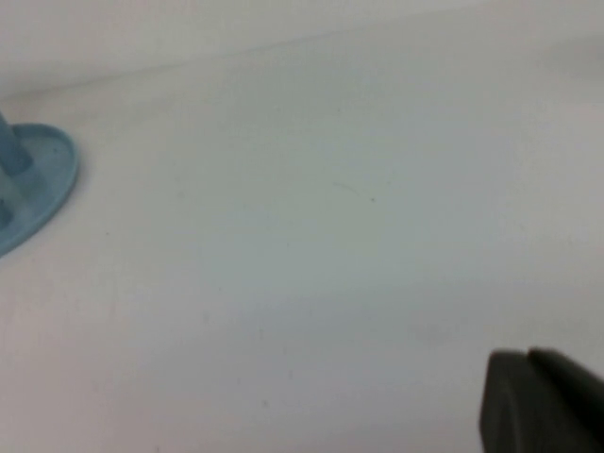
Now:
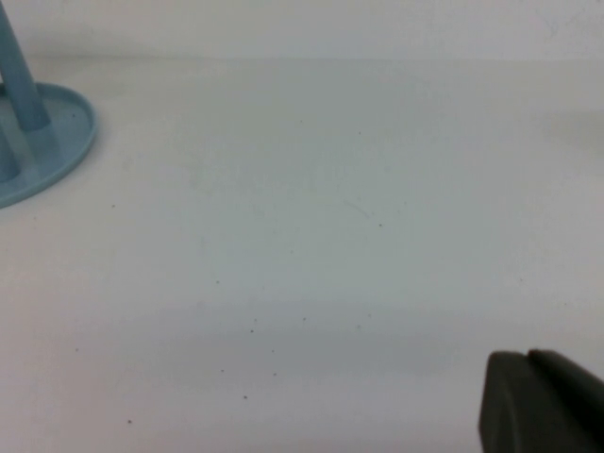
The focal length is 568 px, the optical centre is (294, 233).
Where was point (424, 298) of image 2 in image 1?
[426, 265]
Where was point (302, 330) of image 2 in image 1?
[311, 320]
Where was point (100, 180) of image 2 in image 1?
[91, 209]
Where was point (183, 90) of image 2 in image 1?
[157, 101]
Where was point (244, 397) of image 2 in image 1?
[266, 397]
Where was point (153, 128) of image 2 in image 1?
[134, 147]
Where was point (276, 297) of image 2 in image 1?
[281, 292]
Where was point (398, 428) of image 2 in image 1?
[421, 400]
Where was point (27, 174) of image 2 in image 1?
[20, 217]
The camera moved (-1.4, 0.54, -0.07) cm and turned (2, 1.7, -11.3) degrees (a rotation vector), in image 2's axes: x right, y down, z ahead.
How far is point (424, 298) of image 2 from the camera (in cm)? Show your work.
In image 1: (426, 265)
Lens distortion: small
Without the rotation = (426, 265) rotated by (-2, -1.7, 11.3) degrees = (398, 308)
Shift in x = 398 - 424 = -26 px
Pixels from centre = 398 - 294 = 104 px
Depth = (focal length * move right - pixels from centre * move ahead) / shift = (568 * (-1.4) - 104 * (-0.07)) / (-26) = (-795.2 - (-7.28)) / (-26) = -787.92 / (-26) = 30.3 cm
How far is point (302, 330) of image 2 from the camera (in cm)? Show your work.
In image 1: (311, 320)
Lens distortion: small
Without the rotation = (311, 320) rotated by (-2, -1.7, 11.3) degrees = (275, 340)
Shift in x = 275 - 302 = -27 px
Pixels from centre = 275 - 294 = -19 px
Depth = (focal length * move right - pixels from centre * move ahead) / shift = (568 * (-1.4) - (-19) * (-0.07)) / (-27) = (-795.2 - 1.33) / (-27) = -796.53 / (-27) = 29.5 cm
